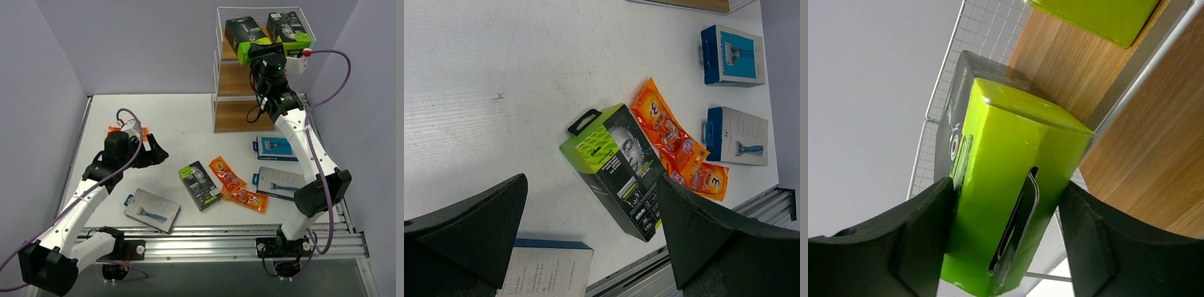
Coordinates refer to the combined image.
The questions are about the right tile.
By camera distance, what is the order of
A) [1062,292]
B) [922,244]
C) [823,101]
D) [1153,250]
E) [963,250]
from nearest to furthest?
[1153,250] < [922,244] < [963,250] < [823,101] < [1062,292]

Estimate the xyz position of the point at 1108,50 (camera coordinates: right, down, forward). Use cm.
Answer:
(5.3, -5.0, 13.4)

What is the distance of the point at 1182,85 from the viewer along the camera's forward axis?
0.903 feet

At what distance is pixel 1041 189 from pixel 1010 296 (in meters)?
0.923

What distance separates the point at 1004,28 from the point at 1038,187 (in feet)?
0.764

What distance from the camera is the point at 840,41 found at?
32.6 centimetres

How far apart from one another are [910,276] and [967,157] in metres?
0.051

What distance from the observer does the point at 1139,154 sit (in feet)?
1.007

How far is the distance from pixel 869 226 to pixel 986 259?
0.203 feet

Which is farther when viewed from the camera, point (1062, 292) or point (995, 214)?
point (1062, 292)

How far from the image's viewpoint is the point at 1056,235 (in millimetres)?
680

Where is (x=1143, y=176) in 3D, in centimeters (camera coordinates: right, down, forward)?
(15.3, 3.2, 29.4)

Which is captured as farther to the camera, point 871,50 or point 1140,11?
point 871,50

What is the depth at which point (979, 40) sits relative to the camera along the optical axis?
0.298 m

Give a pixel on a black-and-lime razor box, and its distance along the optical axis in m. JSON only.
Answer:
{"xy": [1015, 154], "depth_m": 0.107}

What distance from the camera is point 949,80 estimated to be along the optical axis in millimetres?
320

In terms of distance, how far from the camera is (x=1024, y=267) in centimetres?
13.7

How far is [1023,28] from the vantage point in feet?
0.933
